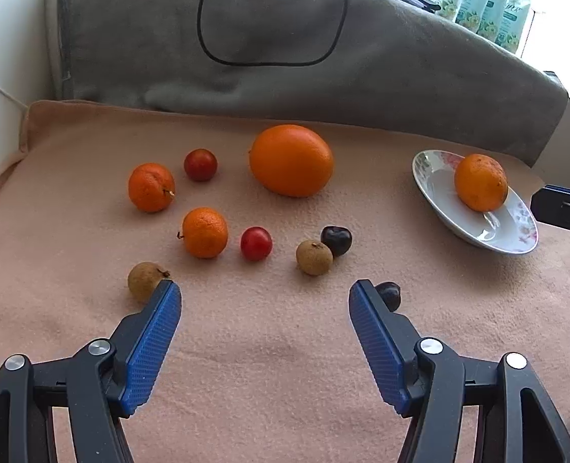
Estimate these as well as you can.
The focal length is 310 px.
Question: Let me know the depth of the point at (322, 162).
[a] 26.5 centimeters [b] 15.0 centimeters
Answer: [a] 26.5 centimeters

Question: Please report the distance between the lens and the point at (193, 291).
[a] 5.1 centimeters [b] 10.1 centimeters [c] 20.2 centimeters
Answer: [c] 20.2 centimeters

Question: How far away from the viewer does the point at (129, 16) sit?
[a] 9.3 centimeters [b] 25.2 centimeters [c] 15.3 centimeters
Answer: [b] 25.2 centimeters

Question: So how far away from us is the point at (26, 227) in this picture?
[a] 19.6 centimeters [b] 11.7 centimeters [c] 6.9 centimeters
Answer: [a] 19.6 centimeters

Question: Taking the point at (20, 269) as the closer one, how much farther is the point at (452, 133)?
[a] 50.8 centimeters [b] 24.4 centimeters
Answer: [b] 24.4 centimeters

